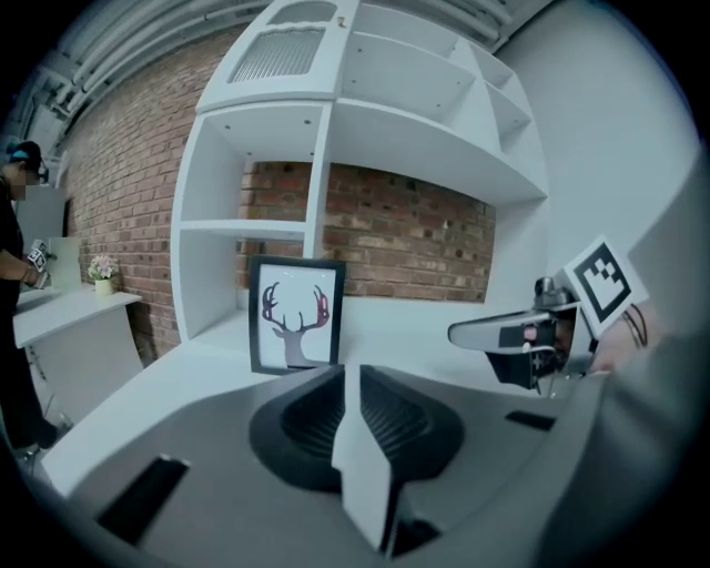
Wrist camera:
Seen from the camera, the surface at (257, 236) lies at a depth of 0.39 metres.
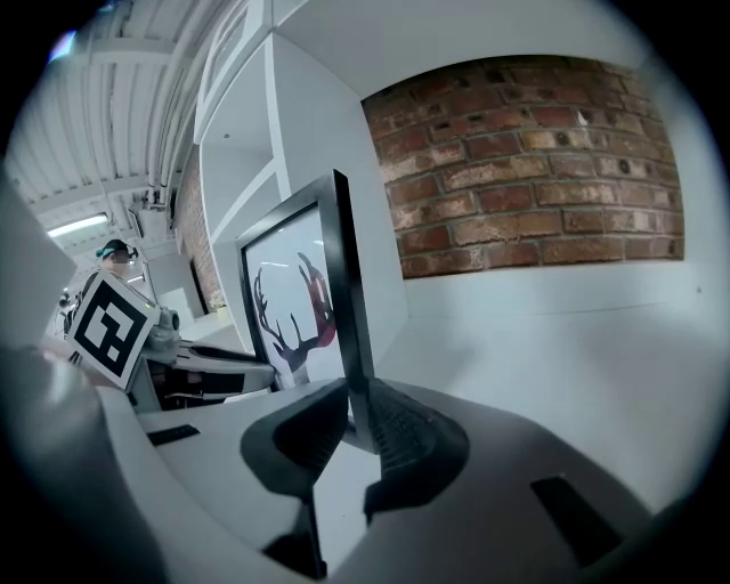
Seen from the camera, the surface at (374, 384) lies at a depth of 0.10 metres.
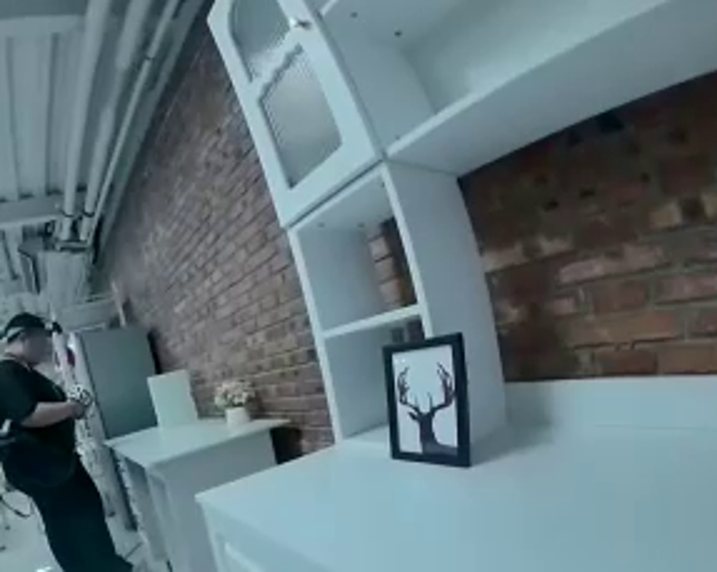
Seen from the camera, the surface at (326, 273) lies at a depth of 0.90 metres.
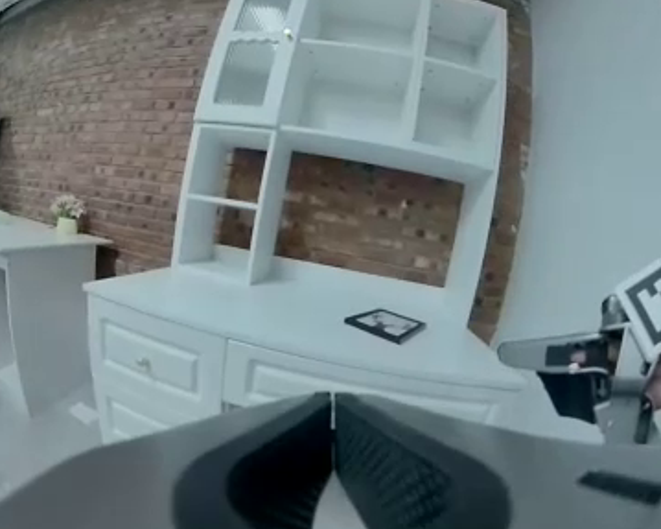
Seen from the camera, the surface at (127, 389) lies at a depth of 0.56 metres.
